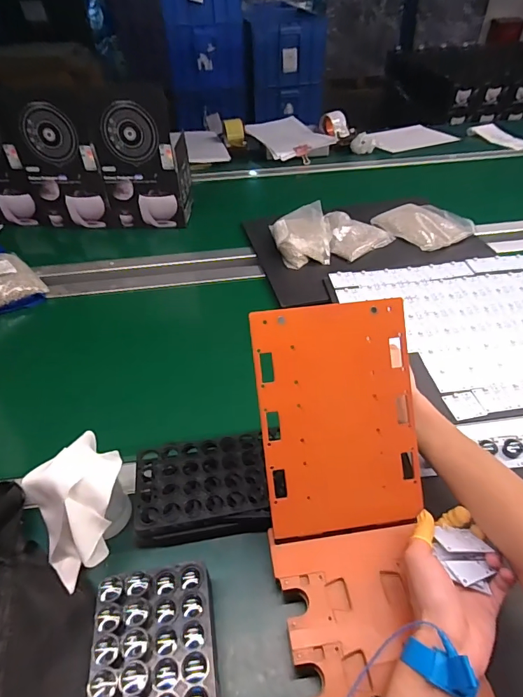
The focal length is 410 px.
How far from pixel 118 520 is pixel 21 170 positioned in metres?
0.850

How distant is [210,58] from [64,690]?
246.0 centimetres

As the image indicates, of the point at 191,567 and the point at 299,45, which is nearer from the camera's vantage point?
the point at 191,567

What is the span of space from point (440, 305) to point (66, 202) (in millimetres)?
852

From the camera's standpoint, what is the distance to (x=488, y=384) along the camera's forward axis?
614 mm

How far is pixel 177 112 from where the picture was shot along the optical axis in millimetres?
2238

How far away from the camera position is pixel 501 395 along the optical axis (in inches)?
23.46

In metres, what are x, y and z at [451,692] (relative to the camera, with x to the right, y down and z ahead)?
(0.136, 0.247, 0.290)

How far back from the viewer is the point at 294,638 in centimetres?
36.7

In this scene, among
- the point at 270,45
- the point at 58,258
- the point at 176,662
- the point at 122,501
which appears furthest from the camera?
the point at 270,45

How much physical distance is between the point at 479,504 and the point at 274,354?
24.7 centimetres

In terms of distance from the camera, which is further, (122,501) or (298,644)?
(122,501)

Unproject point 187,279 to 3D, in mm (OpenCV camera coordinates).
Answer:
(-155, -143, 872)

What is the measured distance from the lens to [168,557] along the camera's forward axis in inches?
18.01

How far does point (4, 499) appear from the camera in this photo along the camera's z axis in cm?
45.5

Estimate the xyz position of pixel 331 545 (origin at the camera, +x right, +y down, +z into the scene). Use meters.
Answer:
(0.074, 0.207, 0.429)

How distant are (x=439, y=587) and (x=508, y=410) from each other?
330 millimetres

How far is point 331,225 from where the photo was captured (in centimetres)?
95.0

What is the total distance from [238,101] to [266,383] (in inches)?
88.56

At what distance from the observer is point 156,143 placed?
0.887m

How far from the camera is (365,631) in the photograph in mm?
370

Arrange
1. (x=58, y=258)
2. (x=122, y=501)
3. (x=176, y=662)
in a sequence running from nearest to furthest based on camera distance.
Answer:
(x=176, y=662) → (x=122, y=501) → (x=58, y=258)
